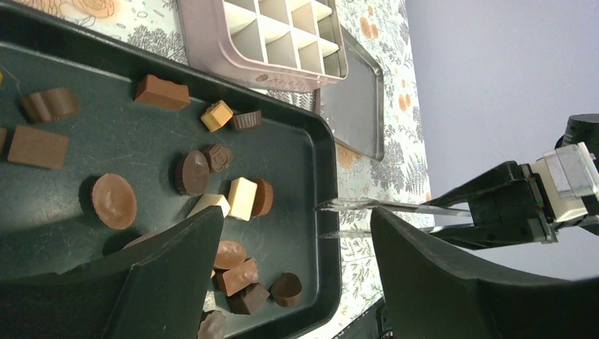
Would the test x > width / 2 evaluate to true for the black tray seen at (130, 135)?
no
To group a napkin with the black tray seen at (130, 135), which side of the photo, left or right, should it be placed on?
left
